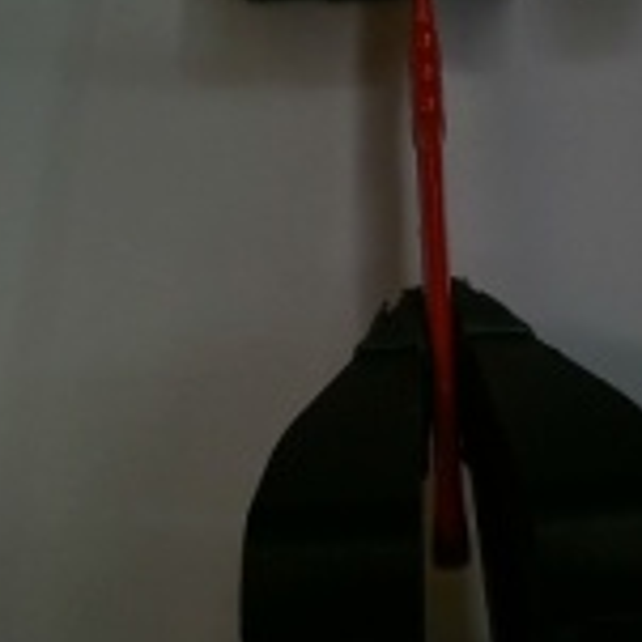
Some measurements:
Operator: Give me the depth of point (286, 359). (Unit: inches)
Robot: Around 6.5 in.
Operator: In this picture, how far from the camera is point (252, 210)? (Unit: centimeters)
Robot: Around 17.0 cm.
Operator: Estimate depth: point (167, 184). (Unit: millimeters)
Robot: Around 175 mm.
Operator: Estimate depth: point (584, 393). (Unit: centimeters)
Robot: Around 8.9 cm.
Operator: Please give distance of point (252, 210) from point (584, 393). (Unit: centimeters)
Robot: Around 10.1 cm.
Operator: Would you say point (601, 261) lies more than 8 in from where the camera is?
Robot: No.
